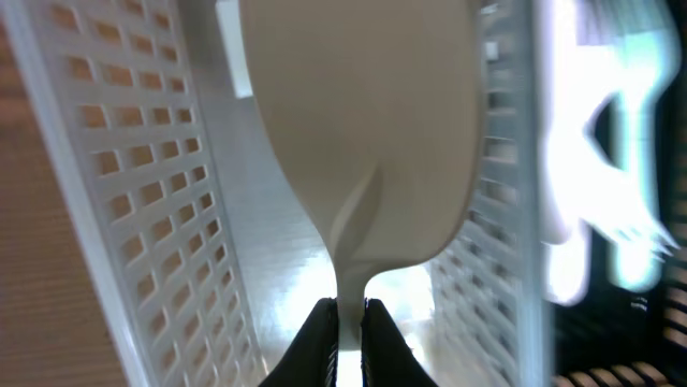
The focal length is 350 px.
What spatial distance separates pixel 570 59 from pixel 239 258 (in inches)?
7.58

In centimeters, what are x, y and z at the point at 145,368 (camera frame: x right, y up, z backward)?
(-5.9, -5.1, -10.2)

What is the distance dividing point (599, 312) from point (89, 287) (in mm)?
286

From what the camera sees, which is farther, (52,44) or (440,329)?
(440,329)

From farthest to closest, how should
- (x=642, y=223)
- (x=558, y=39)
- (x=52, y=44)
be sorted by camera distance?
(x=642, y=223) > (x=558, y=39) > (x=52, y=44)

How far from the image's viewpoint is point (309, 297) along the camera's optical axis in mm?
193

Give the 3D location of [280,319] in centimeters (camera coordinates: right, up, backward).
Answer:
(-3.7, -7.0, -19.5)

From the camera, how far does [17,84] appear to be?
16.4cm

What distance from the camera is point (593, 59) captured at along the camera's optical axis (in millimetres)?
165

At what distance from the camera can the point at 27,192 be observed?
0.175m

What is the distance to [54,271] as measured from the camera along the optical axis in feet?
0.607

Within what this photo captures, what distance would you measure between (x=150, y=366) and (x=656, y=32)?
0.247 m

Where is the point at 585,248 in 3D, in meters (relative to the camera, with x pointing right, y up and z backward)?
(0.131, -0.030, -0.189)

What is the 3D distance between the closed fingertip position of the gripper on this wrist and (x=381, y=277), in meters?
0.101

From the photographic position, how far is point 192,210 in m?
0.142

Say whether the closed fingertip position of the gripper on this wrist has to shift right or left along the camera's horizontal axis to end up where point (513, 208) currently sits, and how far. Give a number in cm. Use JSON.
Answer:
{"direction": "right", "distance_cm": 5.1}

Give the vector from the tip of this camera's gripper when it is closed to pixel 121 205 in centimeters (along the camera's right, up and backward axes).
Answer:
(-6.4, 3.0, -0.5)

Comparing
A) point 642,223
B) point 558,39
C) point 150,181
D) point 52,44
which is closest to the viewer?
point 52,44

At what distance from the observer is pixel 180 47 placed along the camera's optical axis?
15.5cm

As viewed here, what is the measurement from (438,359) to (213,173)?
0.165 meters

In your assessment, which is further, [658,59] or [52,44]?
[658,59]

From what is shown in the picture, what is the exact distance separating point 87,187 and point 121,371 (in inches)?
6.51

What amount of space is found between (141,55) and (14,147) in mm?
108

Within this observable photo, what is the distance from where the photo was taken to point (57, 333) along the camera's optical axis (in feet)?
0.634

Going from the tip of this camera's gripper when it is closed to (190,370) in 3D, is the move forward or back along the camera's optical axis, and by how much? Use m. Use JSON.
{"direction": "forward", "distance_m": 0.027}

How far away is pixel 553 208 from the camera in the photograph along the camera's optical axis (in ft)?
0.597
